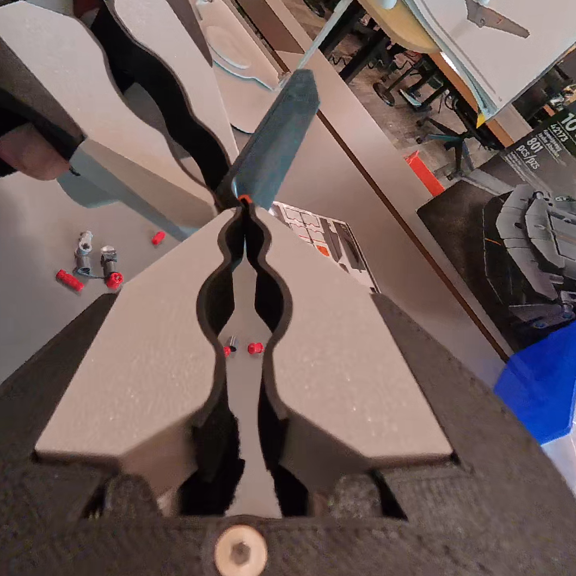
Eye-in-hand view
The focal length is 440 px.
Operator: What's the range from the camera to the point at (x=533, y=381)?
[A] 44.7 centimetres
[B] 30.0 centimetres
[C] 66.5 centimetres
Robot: A
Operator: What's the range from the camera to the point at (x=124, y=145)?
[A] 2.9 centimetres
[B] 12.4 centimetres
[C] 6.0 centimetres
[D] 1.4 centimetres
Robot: B
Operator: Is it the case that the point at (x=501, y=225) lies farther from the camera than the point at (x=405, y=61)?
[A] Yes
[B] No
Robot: B
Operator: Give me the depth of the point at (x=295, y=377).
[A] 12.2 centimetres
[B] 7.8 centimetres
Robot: B
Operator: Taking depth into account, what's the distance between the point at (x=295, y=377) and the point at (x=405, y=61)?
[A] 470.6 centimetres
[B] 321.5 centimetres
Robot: A
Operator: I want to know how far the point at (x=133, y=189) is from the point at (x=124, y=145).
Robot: 1.3 centimetres
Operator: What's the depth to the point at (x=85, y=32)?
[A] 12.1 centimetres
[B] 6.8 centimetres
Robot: A
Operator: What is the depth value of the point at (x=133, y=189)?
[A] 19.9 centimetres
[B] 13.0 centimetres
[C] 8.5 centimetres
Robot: B
